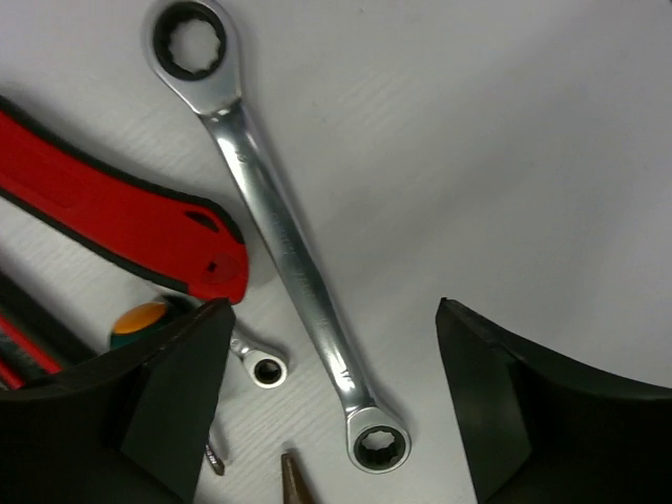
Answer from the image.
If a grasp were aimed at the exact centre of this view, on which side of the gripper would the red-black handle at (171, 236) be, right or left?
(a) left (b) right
(a) left

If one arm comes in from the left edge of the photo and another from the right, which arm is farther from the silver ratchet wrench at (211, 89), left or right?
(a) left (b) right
(b) right

